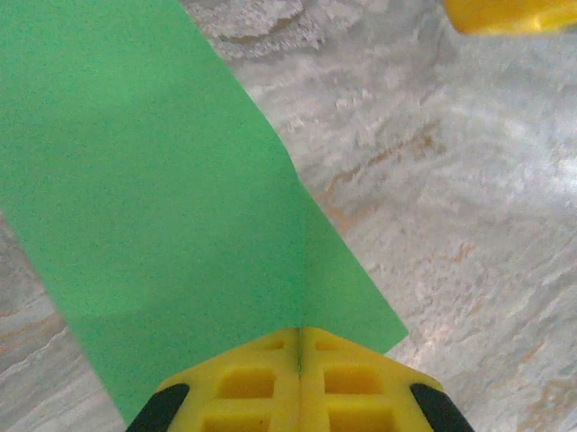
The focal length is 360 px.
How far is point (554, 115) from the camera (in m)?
0.160
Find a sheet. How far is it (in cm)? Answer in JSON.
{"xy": [153, 180], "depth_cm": 13.3}
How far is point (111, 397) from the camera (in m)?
0.121
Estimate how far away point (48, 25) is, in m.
0.139
